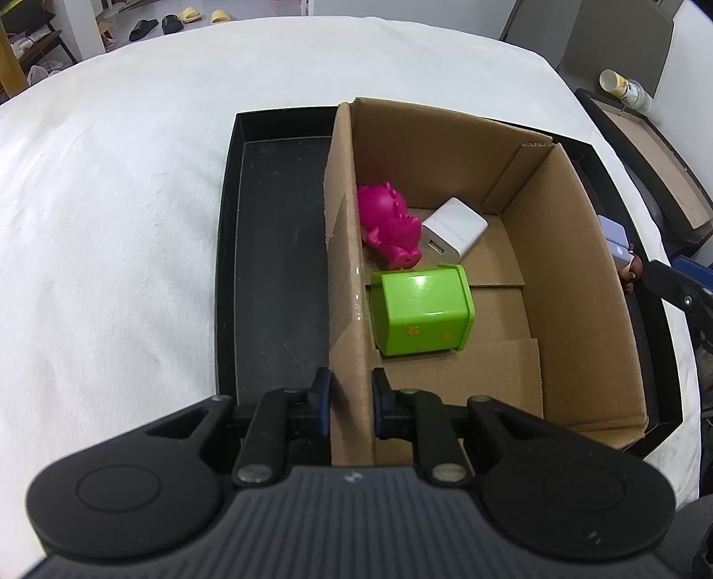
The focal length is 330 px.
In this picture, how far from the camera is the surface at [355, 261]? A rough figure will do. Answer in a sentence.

The distance between the lens and the surface at [355, 261] is 130 millimeters.

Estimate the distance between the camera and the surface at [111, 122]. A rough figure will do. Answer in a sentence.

From the viewpoint of this photo, the surface at [111, 122] is 285 millimeters away.

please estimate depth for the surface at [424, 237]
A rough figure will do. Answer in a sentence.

The z-distance from the camera to the surface at [424, 237] is 229 millimeters.

